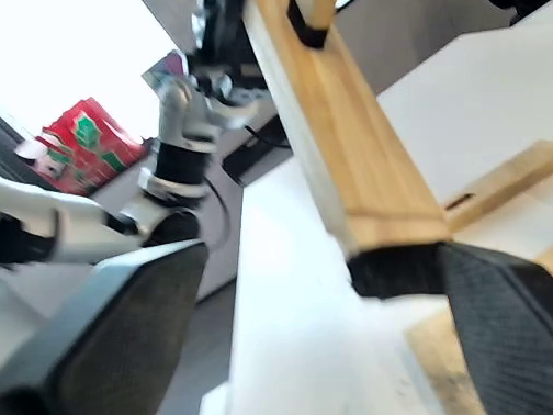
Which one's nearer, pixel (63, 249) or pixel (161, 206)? pixel (63, 249)
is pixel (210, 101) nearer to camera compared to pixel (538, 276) no
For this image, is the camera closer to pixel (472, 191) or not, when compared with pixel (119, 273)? no
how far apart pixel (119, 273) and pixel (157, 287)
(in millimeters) about 8 millimeters
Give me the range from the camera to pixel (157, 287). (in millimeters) about 75 millimeters
